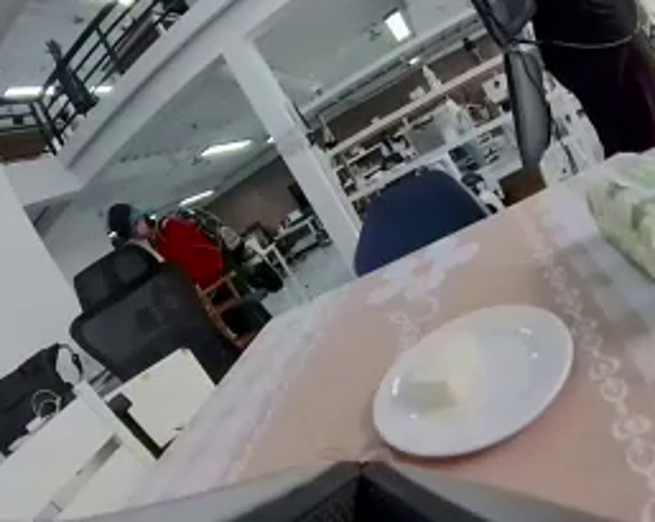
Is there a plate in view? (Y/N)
Y

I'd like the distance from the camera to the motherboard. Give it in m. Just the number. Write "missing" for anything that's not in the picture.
missing

